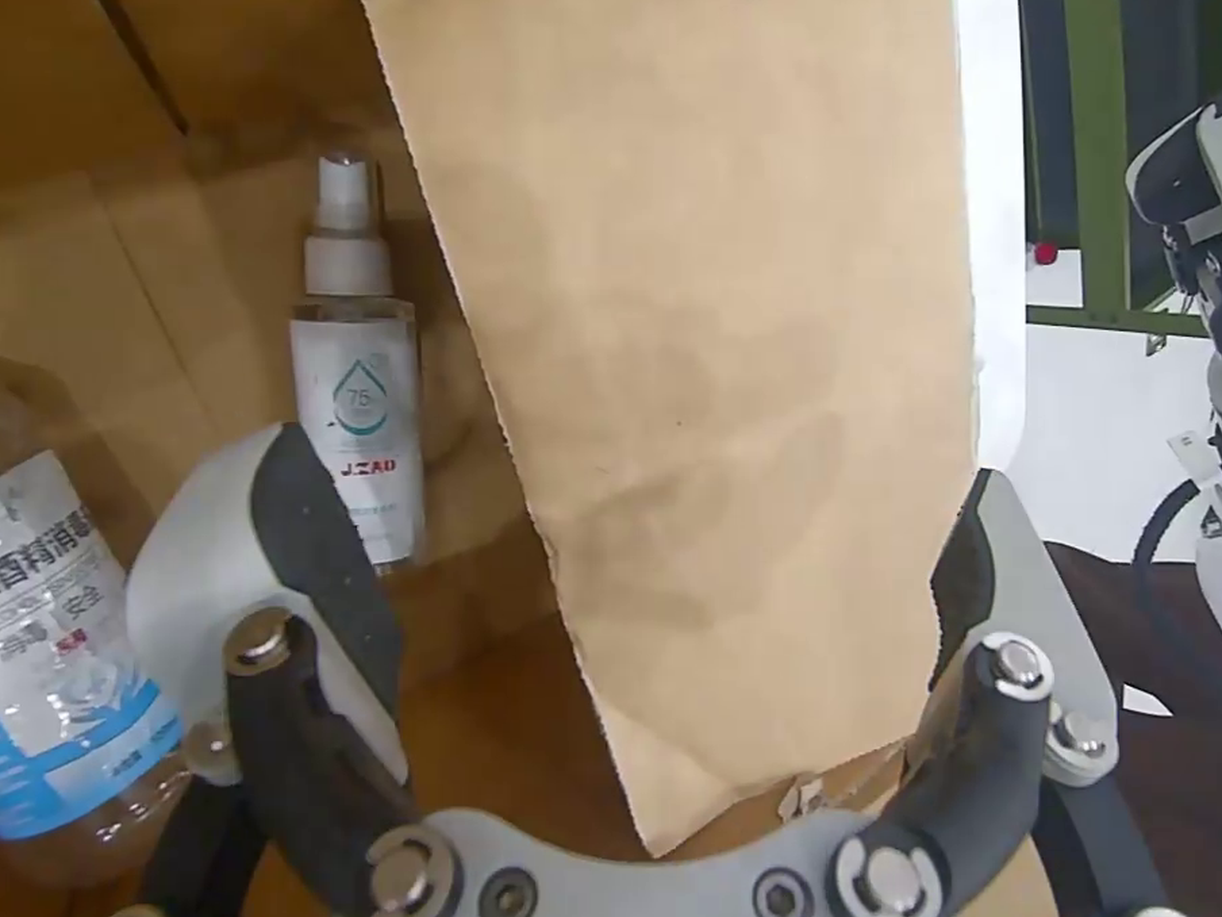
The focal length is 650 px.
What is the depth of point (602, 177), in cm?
13.4
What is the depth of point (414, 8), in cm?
11.6
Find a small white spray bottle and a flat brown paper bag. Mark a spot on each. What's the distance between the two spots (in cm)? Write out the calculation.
Small white spray bottle: at (354, 363), depth ≈ 20.8 cm
Flat brown paper bag: at (703, 332), depth ≈ 15.1 cm
Offset across the image ≈ 10.9 cm
Depth offset = 20.8 - 15.1 = 5.7 cm
Total distance = √(offset across the image² + depth offset²) = √(10.9² + 5.7²) = 12.3 cm
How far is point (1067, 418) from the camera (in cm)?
165.4
